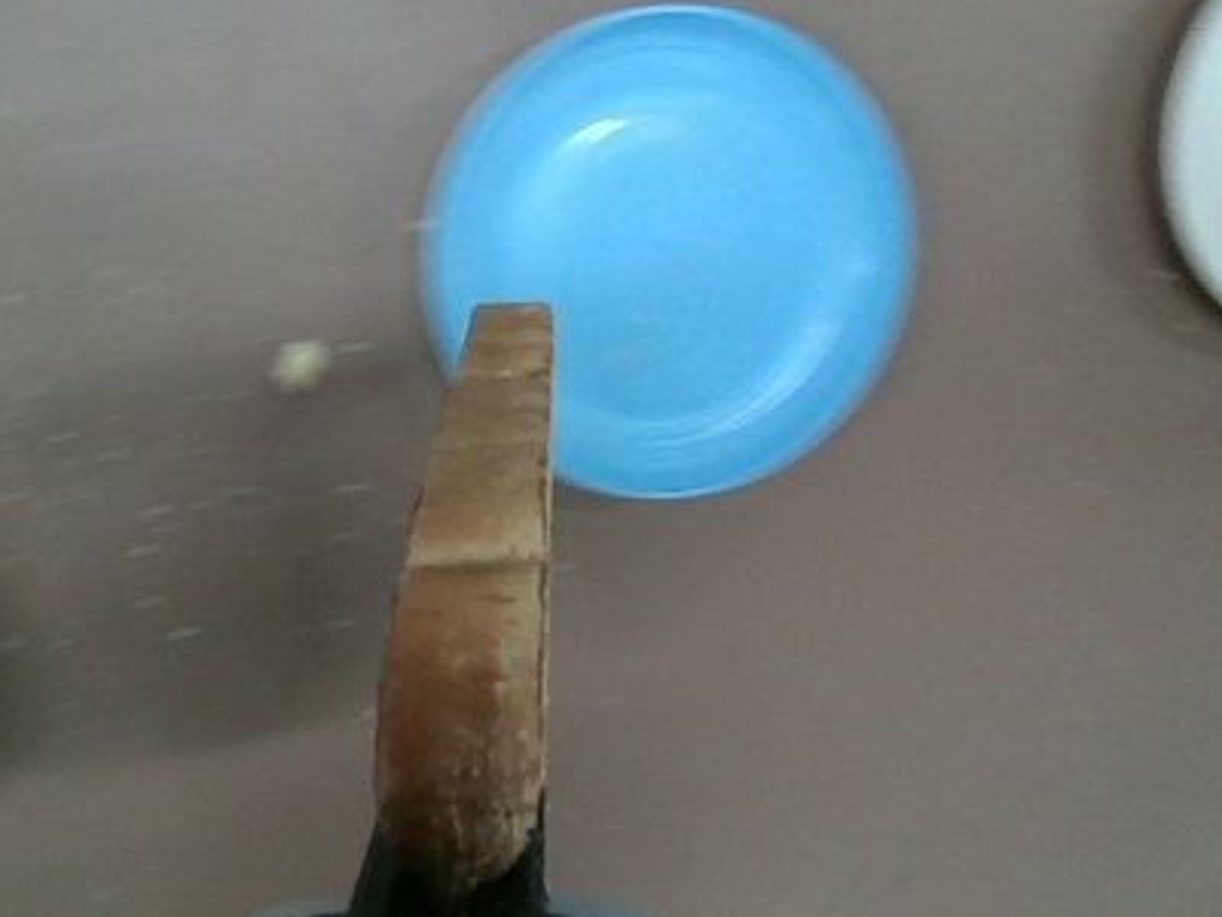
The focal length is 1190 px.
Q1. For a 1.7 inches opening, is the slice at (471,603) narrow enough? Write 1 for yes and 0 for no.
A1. 1

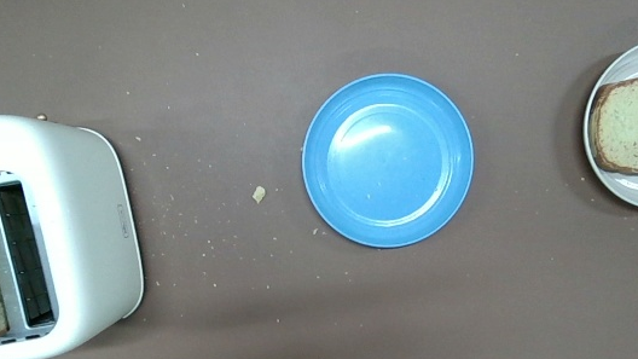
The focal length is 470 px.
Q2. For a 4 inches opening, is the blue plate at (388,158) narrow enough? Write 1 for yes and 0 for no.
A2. 0

